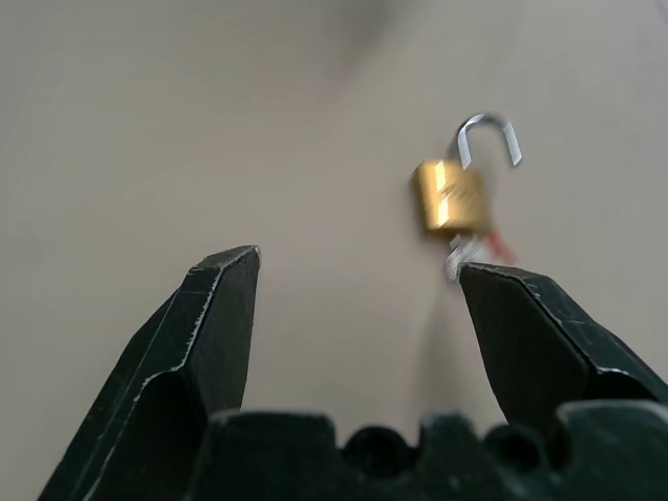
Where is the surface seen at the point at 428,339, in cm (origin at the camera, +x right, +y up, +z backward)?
(2.7, -2.5, -11.3)

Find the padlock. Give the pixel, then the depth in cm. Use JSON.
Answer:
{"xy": [451, 194], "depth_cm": 13.7}

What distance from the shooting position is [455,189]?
0.453ft

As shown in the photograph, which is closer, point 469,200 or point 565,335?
point 565,335

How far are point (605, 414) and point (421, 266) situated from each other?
0.075 metres

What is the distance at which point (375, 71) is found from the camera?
0.158 meters

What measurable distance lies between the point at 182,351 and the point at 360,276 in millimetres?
63

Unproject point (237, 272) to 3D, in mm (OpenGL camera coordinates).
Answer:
(-18, -5, -80)

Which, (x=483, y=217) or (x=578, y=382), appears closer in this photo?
(x=578, y=382)

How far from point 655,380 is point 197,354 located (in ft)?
0.220

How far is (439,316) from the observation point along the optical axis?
0.118 m

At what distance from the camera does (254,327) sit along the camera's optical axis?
0.088 meters

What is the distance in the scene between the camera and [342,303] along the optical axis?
0.350 feet

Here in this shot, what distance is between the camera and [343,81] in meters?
0.150

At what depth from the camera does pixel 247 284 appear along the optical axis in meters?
0.085

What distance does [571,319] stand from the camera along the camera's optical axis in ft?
0.219

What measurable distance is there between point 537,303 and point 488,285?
0.017 metres

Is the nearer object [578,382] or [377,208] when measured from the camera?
[578,382]
